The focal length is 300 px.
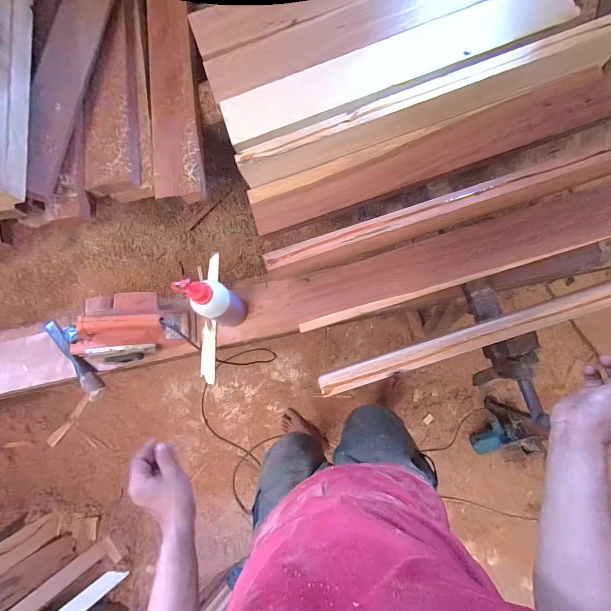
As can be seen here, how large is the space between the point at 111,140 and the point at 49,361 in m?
0.544

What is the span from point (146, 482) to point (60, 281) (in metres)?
1.017

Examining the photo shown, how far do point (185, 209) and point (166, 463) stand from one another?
84.0 cm

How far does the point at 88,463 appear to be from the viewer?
140.0cm

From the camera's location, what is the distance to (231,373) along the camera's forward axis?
4.564 feet

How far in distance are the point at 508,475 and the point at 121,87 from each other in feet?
6.139

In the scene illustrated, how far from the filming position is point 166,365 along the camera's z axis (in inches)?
56.14

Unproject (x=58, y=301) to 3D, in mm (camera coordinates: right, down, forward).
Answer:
(-892, -8, 1151)

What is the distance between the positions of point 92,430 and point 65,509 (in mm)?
323

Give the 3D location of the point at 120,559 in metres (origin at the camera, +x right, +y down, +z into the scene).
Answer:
(-0.788, 1.091, 1.285)

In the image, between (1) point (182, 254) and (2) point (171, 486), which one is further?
(1) point (182, 254)

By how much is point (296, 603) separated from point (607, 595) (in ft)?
1.032

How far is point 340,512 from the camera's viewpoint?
1.046 ft

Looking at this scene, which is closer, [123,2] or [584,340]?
[123,2]

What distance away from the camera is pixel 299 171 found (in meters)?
0.643

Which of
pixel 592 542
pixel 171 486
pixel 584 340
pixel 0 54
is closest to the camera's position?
pixel 592 542

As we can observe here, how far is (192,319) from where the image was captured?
2.378ft

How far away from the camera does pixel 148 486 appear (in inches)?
17.61

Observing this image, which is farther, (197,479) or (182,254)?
(197,479)

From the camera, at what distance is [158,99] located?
0.795 metres

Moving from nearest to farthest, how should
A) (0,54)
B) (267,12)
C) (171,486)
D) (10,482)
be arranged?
(171,486) < (0,54) < (267,12) < (10,482)

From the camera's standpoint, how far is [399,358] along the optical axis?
538mm

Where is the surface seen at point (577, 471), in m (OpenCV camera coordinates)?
(0.312, 0.191, 0.324)
